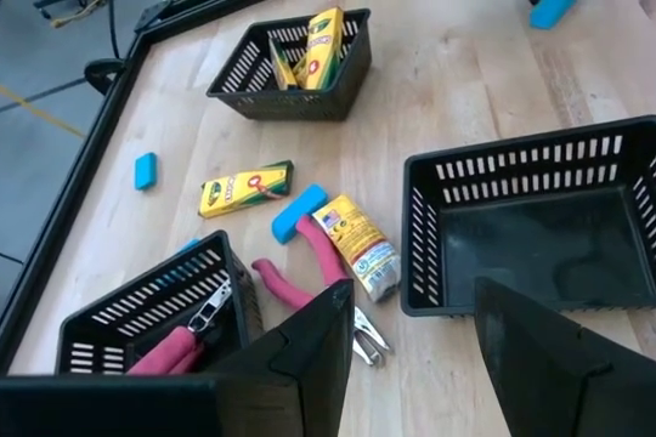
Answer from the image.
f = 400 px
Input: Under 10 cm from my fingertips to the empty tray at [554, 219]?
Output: No.
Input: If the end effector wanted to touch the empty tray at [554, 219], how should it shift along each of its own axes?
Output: Right: 11.4 cm, then down: 3.5 cm, then forward: 16.0 cm.
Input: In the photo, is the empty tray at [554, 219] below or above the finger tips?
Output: Above.
